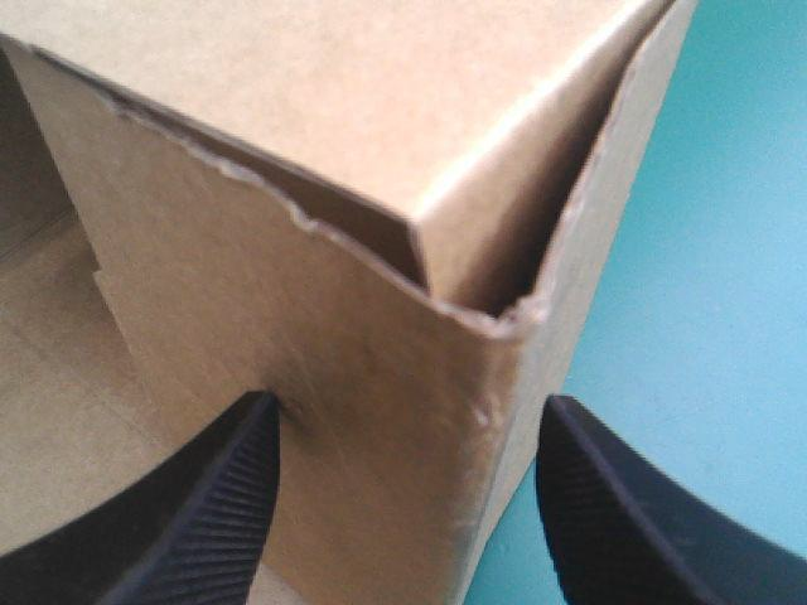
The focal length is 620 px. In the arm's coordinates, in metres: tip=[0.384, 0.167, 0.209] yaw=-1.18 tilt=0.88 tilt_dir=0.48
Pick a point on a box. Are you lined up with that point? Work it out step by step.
Box: pixel (325, 195)
Where the gripper would land if it went straight down: (409, 436)
Gap right in the image ≈ -0.007 m
Gap up in the image ≈ 0.015 m
Image right, in the arm's axes = (cos(yaw), sin(yaw)) = (cos(-1.18), sin(-1.18)) = (0.381, -0.925)
Image up, in the arm's axes = (-sin(yaw), cos(yaw)) = (0.925, 0.381)
Move = gap right × image right + gap up × image up = -0.007 × (0.381, -0.925) + 0.015 × (0.925, 0.381) = (0.011, 0.012) m
Goal = tip + move = (0.384, 0.167) + (0.011, 0.012) = (0.395, 0.179) m
Distance to move = √(0.011² + 0.012²) = 0.016 m
Lined up (within 0.02 m)? 0.016 < 0.02, so yes
